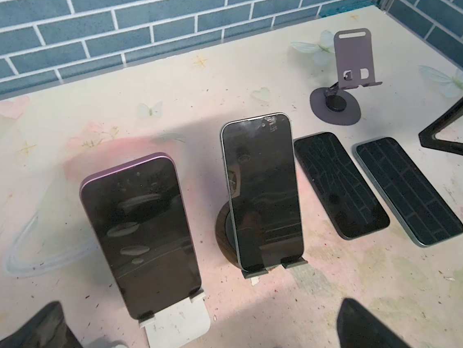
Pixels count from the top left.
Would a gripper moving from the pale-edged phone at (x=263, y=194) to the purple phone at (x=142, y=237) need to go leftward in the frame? Yes
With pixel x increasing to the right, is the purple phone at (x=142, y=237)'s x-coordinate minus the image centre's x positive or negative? Negative
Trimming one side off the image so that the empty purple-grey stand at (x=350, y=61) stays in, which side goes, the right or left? Left
